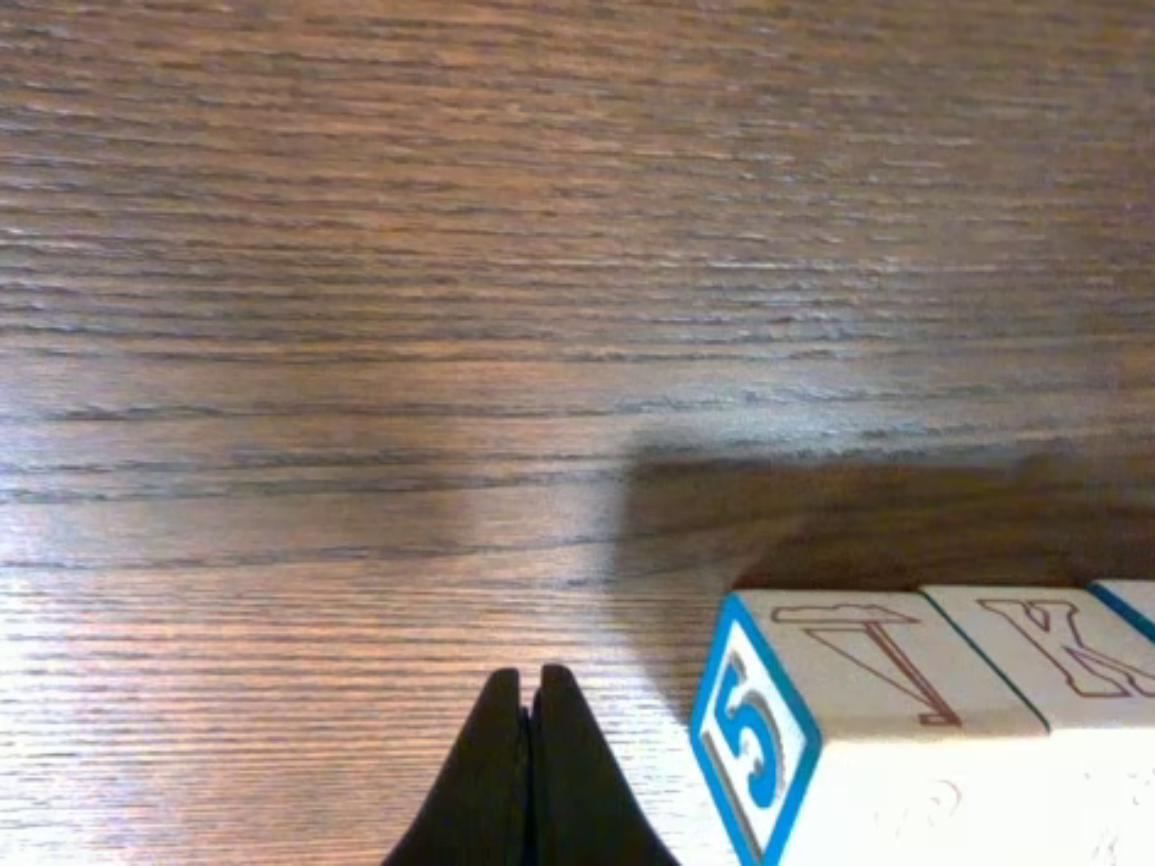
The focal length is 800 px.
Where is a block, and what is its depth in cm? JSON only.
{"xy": [869, 744], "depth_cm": 9.1}
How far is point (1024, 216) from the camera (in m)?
0.099
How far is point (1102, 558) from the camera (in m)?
0.125
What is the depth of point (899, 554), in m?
0.119
